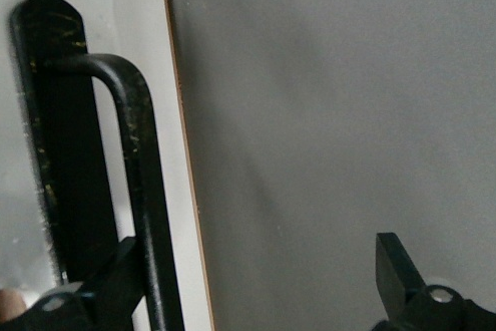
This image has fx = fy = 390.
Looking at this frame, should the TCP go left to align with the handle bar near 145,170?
Yes.

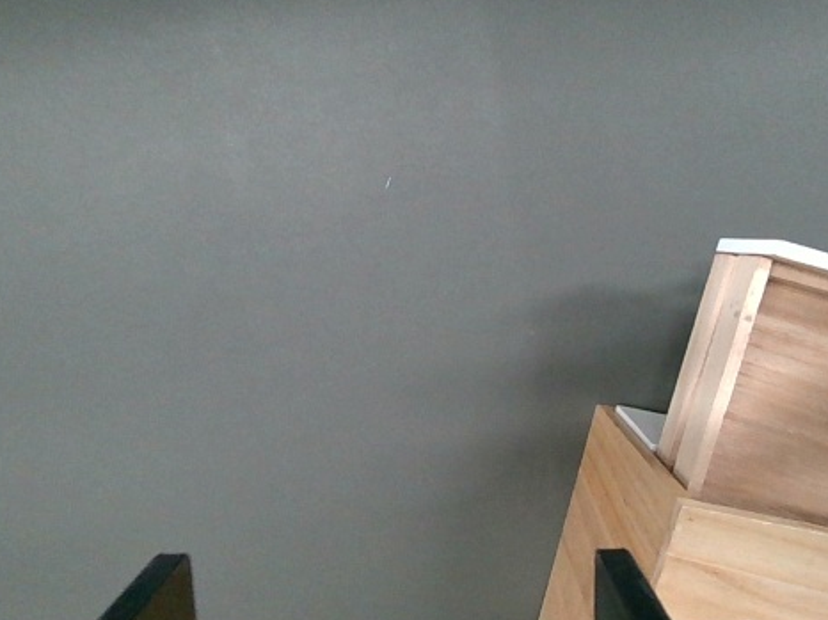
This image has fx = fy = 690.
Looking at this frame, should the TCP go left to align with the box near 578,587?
No.

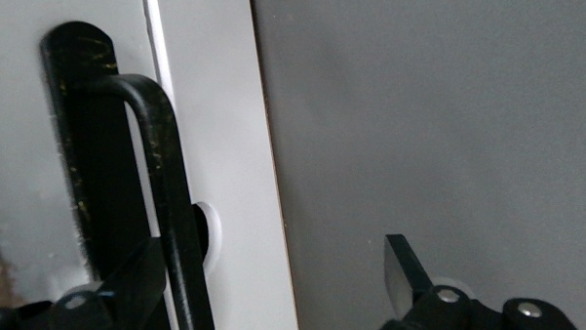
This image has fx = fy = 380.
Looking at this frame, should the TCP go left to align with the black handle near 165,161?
Yes.

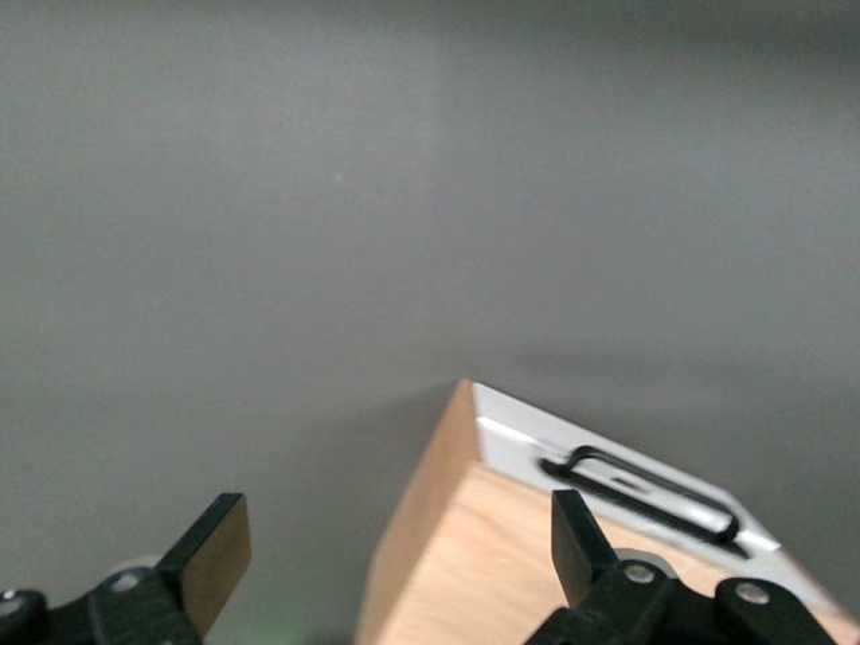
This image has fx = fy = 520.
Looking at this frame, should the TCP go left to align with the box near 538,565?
No.

